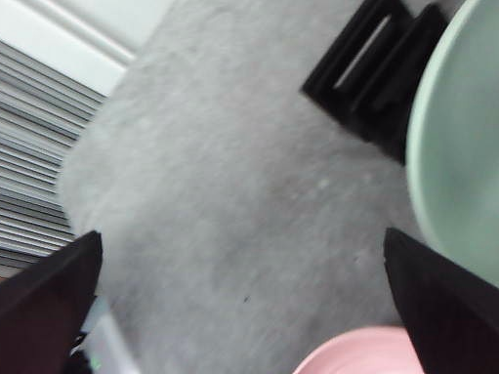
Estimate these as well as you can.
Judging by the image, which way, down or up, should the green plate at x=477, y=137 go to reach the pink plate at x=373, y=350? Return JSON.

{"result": "down"}

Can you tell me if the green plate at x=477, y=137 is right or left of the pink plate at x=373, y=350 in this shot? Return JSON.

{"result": "right"}

